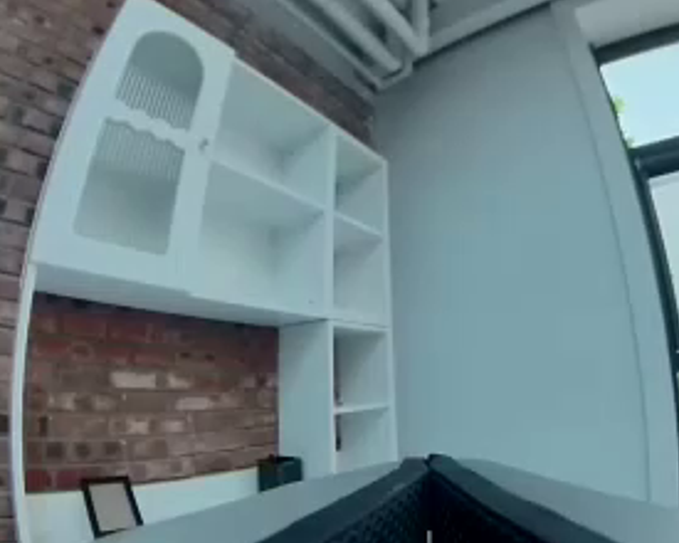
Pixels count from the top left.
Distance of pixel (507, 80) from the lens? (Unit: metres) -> 1.430 metres
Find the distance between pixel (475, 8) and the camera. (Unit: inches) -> 58.9 inches
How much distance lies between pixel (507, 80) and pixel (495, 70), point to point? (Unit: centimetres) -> 9.7 centimetres
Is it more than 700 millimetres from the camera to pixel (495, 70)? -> yep
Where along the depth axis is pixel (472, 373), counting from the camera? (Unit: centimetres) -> 127.1 centimetres
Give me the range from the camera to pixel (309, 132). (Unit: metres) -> 1.215 metres
